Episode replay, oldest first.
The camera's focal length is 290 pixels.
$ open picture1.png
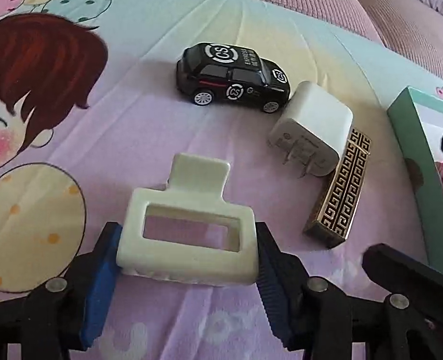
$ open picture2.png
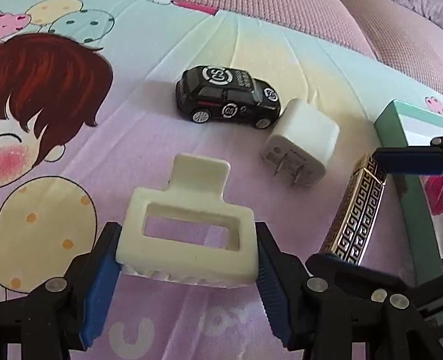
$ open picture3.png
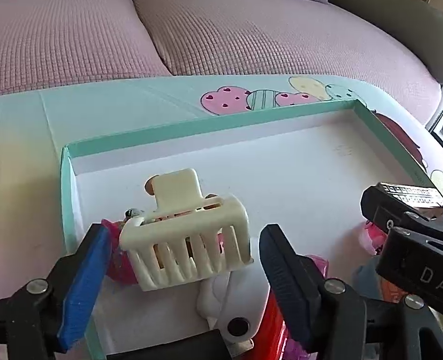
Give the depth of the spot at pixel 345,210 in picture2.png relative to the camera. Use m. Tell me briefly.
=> It's about 0.153 m away.
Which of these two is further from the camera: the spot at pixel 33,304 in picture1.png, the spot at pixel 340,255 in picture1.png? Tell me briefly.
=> The farther one is the spot at pixel 340,255 in picture1.png.
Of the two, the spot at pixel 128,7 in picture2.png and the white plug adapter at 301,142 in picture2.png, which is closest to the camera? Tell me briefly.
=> Pretty sure it's the white plug adapter at 301,142 in picture2.png.
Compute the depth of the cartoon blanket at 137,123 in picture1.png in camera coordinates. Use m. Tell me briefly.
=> Depth: 0.147 m.
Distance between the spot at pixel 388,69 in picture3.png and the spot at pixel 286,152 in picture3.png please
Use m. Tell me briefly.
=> Looks like 0.477 m.
